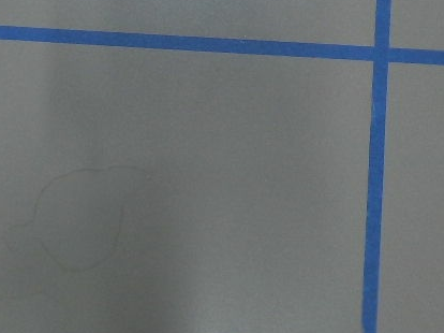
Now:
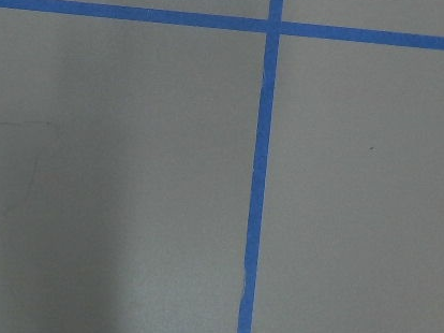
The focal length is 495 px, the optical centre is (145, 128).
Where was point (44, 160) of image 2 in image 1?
[131, 209]
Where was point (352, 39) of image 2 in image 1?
out of view
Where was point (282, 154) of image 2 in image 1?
[398, 195]
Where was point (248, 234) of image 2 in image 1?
[364, 287]
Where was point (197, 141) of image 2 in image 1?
[301, 183]
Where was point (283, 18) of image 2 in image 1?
[392, 45]
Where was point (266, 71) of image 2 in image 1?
[375, 103]
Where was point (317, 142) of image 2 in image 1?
[438, 181]
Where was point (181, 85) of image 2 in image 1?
[280, 122]
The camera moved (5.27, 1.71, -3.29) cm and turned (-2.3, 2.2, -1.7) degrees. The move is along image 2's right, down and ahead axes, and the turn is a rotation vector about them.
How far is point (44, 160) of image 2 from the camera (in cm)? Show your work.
Same point in image 1: (131, 209)
Lens distortion: small
Corrected for the turn = (131, 209) rotated by (2.3, -2.2, 1.7) degrees = (110, 188)
Disparity in x = 110 - 44 = 66 px
Pixels from centre = 110 - 145 = -35 px
Depth = (focal length * move right - pixels from centre * move ahead) / disparity = (495 * 5.27 - (-35) * (-3.29)) / 66 = (2608.65 - 115.15) / 66 = 2493.5 / 66 = 37.8 cm
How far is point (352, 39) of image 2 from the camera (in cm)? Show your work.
Same point in image 1: out of view, so can't triangulate
Depth by eye ~ 37.6 cm
